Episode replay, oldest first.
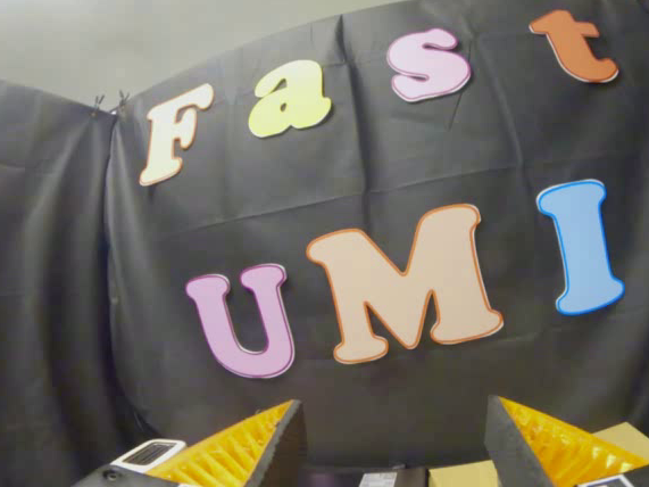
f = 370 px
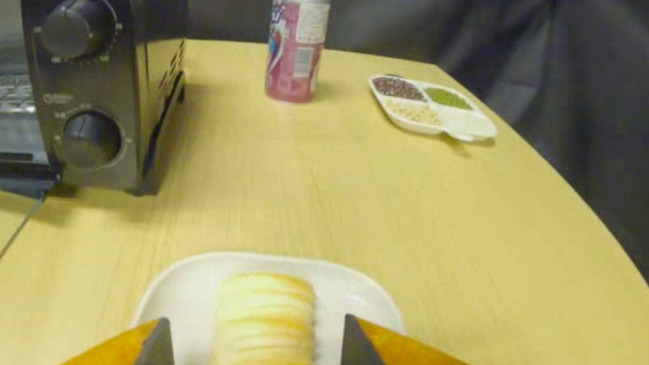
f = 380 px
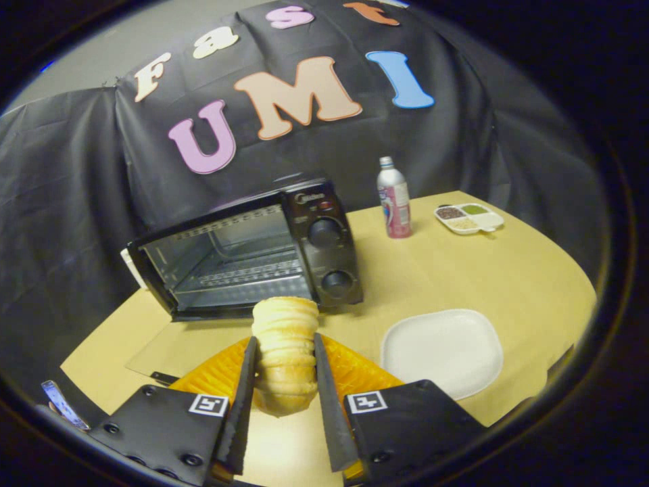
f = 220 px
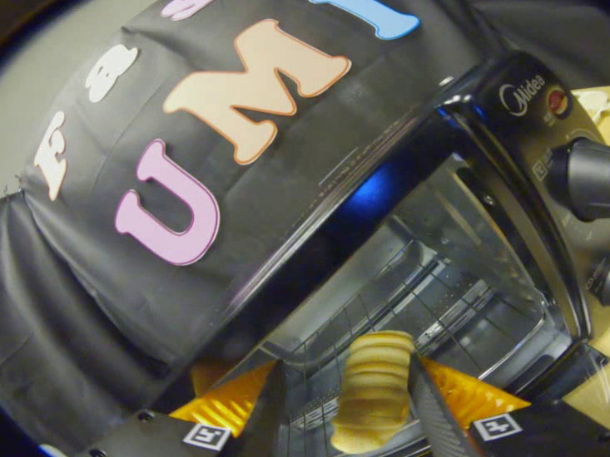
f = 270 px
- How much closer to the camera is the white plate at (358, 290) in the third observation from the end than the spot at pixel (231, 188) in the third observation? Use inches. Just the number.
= 20.7
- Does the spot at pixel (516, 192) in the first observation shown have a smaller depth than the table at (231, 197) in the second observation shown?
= Nope.
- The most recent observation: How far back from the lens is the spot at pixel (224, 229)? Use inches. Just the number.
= 24.4
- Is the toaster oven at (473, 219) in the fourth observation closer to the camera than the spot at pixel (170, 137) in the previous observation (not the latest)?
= Yep.
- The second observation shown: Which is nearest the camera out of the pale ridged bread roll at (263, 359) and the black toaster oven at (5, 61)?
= pale ridged bread roll
